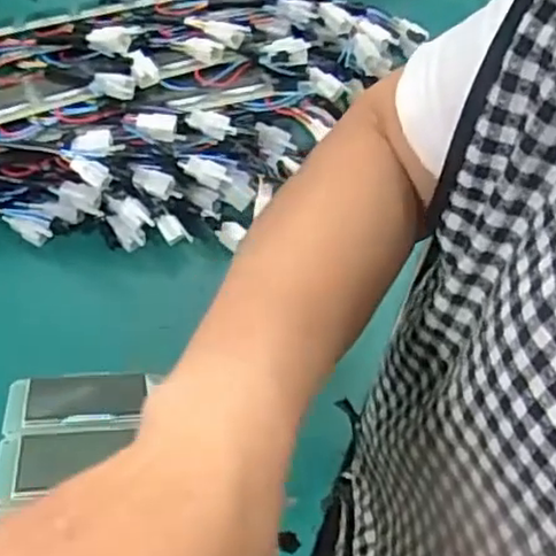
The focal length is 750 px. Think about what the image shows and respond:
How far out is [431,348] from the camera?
1.209 feet

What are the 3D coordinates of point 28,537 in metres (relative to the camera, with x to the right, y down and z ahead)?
(-0.063, 0.065, 0.193)

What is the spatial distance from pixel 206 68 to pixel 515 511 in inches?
17.40

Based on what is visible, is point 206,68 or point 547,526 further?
point 206,68

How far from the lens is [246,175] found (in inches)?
23.75

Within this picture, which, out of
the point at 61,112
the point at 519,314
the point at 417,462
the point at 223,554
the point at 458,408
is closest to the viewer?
the point at 223,554

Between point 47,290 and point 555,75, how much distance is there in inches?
16.62

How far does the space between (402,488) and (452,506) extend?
0.059m

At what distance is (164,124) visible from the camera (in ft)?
1.906

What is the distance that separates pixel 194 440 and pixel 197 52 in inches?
18.44

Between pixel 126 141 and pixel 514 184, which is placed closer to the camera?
pixel 514 184

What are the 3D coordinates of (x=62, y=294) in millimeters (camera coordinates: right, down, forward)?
(-166, 12, 576)

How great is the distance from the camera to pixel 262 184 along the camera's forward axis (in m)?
0.606

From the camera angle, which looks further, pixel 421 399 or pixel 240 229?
pixel 240 229

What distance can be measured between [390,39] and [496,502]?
0.481 m

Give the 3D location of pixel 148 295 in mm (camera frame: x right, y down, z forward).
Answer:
(-101, 13, 584)

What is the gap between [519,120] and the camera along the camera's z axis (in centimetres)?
28.7

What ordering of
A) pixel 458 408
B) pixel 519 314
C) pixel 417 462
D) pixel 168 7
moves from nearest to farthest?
pixel 519 314 < pixel 458 408 < pixel 417 462 < pixel 168 7

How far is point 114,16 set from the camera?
0.649m

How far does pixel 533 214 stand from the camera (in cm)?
29.3

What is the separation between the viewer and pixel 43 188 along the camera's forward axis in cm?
59.6

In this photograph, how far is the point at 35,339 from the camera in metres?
0.569

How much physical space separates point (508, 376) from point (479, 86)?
0.111 meters
